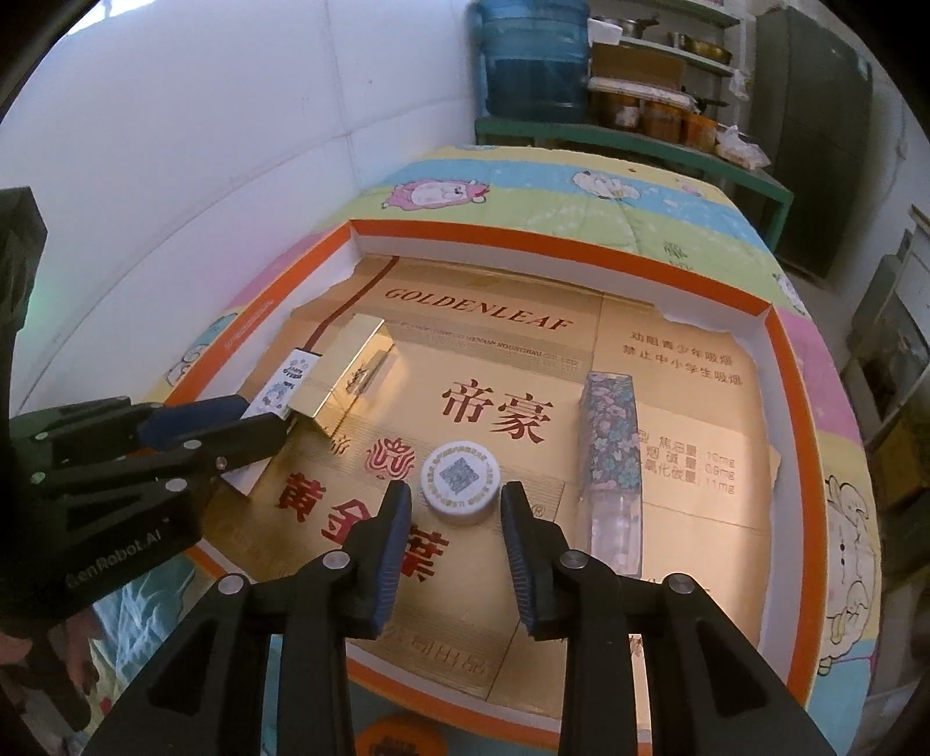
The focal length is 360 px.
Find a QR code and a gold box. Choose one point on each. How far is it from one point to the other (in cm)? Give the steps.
QR code: pixel (460, 476), depth ≈ 12.5 cm
Gold box: pixel (347, 366), depth ≈ 15.4 cm
Difference across the image ≈ 6.5 cm
Depth difference = 15.4 - 12.5 = 2.9 cm
Straight-line distance = √(difference across the image² + depth difference²) = √(6.5² + 2.9²) = 7.1 cm
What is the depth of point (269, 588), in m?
0.069
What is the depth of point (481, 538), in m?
0.124
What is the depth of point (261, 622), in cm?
6.1
